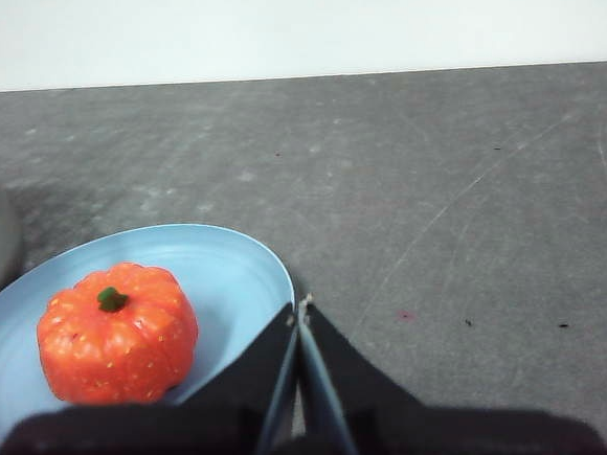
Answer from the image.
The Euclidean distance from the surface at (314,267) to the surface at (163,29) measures five hundred seventy-two millimetres.
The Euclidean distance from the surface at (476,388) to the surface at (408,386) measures thirty-four millimetres.
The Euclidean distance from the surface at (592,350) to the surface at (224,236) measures two hundred forty millimetres.
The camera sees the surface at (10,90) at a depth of eight hundred forty millimetres.
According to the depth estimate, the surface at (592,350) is two hundred fifty-nine millimetres from the camera.
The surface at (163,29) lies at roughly seven hundred forty-two millimetres from the camera.
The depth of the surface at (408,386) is two hundred fifty-two millimetres.
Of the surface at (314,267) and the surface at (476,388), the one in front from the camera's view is the surface at (476,388).
